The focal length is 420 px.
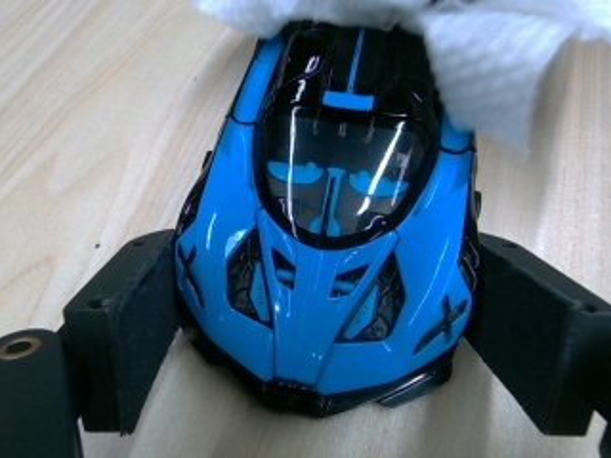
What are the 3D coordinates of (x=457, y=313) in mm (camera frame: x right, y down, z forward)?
(28, 16, 78)

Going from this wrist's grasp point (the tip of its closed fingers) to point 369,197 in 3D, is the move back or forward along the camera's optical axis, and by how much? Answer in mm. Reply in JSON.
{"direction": "back", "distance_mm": 30}

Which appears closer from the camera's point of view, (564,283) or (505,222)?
(564,283)

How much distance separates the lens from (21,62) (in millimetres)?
157

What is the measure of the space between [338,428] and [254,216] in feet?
0.175

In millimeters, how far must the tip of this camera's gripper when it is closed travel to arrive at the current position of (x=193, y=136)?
60

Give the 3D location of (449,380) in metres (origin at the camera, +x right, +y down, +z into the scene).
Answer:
(0.034, 0.036, 0.100)

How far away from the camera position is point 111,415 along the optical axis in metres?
0.064

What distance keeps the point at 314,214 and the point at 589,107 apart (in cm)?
11.2

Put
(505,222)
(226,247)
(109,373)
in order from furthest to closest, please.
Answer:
1. (505,222)
2. (226,247)
3. (109,373)

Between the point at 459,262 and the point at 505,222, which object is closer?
the point at 459,262

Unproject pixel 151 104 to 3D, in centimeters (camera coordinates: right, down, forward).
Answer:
(-5.5, -4.5, 14.4)

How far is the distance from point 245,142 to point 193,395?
0.204 feet

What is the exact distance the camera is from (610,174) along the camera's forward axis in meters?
0.128

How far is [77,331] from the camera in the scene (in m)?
0.060

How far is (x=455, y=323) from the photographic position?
0.256 feet

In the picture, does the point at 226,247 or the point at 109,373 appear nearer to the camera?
the point at 109,373

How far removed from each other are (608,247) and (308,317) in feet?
0.285

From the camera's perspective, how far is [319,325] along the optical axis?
3.47 inches

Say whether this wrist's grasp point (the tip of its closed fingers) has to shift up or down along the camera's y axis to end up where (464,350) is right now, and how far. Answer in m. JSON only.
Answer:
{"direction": "down", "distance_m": 0.022}

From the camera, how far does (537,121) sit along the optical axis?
0.138 meters

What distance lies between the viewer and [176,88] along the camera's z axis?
0.148 m

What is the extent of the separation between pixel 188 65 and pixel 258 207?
3.75 inches

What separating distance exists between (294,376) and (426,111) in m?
0.062

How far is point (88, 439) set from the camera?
0.083 meters

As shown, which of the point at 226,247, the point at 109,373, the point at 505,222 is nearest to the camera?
the point at 109,373

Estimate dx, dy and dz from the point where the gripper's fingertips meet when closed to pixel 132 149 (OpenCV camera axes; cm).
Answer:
(-6.0, -3.4, 2.1)
